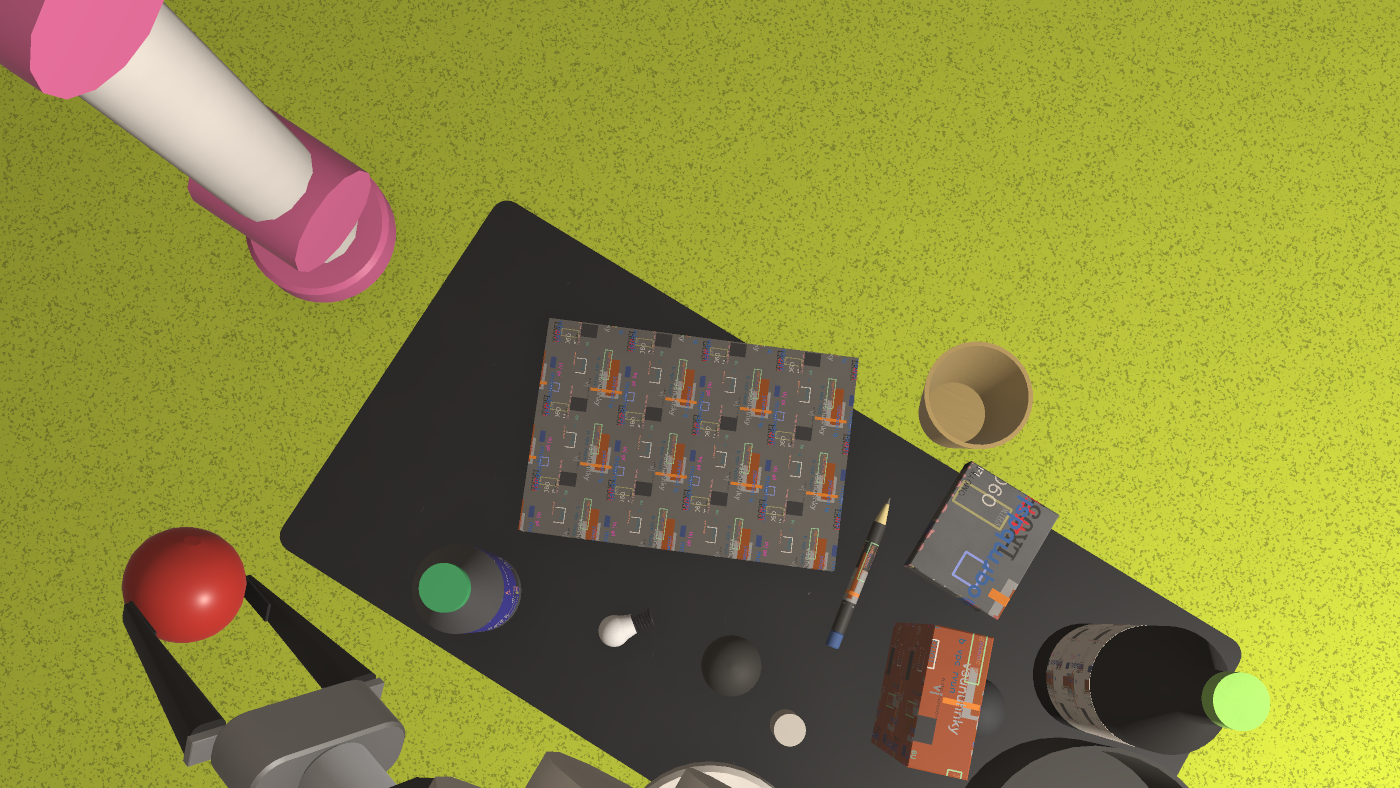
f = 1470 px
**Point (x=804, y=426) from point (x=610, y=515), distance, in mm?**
155 mm

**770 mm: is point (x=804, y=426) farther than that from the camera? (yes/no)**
yes

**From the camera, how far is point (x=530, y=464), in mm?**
1067 mm

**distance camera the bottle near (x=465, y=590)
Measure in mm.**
895 mm

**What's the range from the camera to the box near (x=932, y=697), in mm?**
892 mm

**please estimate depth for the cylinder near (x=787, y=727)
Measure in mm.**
1009 mm

